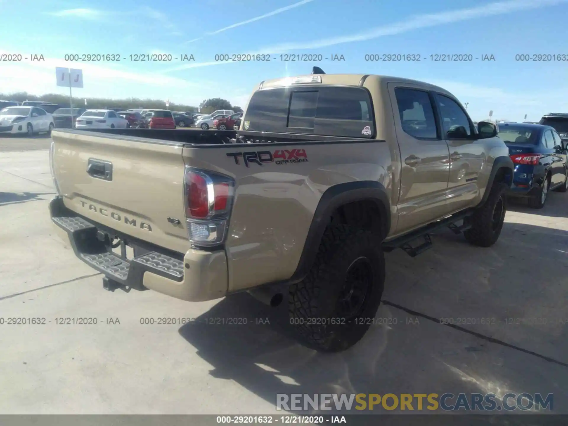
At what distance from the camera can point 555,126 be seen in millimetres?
13047

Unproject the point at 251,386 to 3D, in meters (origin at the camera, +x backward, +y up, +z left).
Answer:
(-2.92, -1.15, 0.21)

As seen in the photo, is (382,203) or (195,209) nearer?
(195,209)

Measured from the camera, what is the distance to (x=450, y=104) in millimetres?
4875

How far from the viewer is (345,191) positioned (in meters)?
3.07

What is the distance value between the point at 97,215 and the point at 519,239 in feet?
19.2

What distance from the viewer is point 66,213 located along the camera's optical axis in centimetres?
368

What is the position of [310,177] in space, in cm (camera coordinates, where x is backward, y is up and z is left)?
(-282, 22, -17)

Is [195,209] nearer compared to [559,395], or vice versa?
[195,209]

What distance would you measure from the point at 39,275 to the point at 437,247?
483 centimetres

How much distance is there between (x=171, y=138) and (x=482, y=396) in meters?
3.55

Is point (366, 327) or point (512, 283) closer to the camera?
point (366, 327)

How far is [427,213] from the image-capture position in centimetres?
436

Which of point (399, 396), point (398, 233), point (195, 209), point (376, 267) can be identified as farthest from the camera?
point (398, 233)

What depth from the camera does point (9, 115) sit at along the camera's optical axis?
22.5 metres

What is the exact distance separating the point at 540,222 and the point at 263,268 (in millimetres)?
6849

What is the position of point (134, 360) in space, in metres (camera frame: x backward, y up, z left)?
(-3.15, -1.05, 1.07)

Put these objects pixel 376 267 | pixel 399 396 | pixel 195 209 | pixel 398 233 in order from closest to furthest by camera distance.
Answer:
1. pixel 195 209
2. pixel 399 396
3. pixel 376 267
4. pixel 398 233

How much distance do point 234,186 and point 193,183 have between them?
0.73 ft

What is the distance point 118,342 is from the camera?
3363 millimetres

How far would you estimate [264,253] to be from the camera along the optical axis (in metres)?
2.59

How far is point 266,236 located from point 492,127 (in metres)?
3.74

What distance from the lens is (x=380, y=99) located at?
370cm
